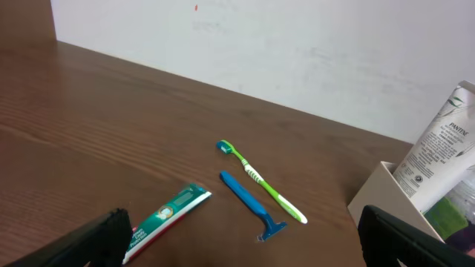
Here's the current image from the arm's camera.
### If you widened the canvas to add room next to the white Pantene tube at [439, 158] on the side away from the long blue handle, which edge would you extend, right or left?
Right

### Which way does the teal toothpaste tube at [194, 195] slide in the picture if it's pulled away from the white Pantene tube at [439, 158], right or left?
Left

